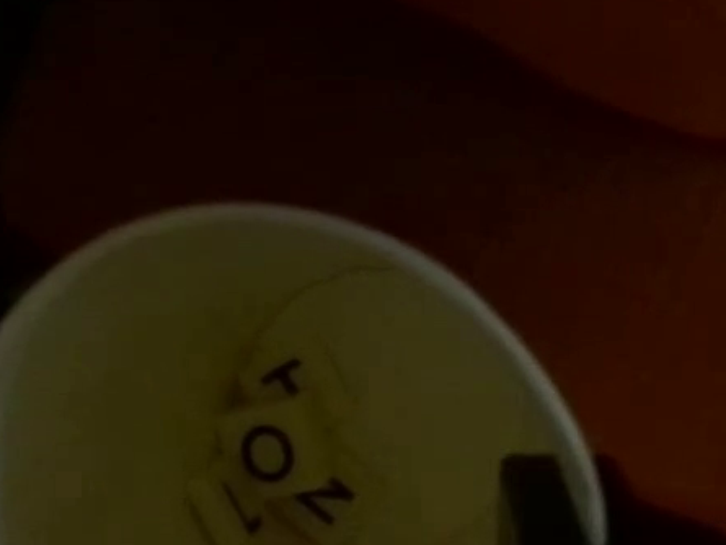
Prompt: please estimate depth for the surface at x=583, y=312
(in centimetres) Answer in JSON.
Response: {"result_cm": 24.6}

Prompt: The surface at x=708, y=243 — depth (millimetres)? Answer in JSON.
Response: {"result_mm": 240}

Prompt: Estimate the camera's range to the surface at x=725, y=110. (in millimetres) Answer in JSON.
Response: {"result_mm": 226}

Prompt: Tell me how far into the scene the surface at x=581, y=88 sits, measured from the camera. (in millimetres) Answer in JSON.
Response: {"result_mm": 234}

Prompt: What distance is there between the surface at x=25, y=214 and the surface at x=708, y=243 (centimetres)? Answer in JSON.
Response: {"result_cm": 15.2}

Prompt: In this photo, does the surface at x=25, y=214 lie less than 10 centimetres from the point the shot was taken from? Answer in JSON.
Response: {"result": false}

